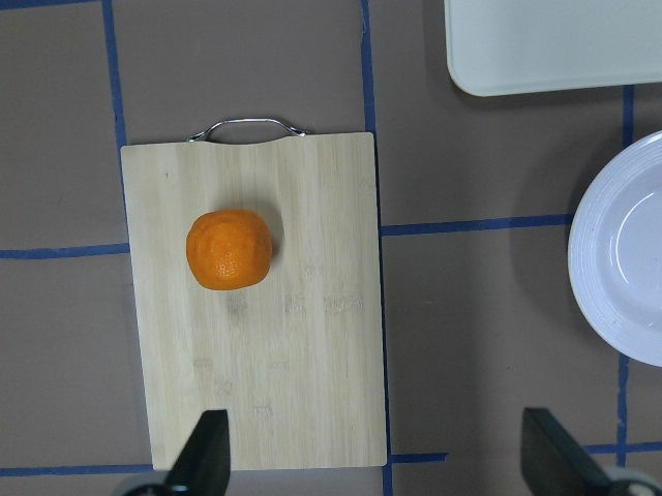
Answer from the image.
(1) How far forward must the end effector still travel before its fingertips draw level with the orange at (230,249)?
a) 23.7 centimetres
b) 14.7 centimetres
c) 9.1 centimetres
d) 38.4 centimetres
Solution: a) 23.7 centimetres
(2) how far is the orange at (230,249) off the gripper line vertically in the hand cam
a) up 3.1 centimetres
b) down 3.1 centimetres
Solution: a) up 3.1 centimetres
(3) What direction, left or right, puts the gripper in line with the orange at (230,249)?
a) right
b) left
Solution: b) left
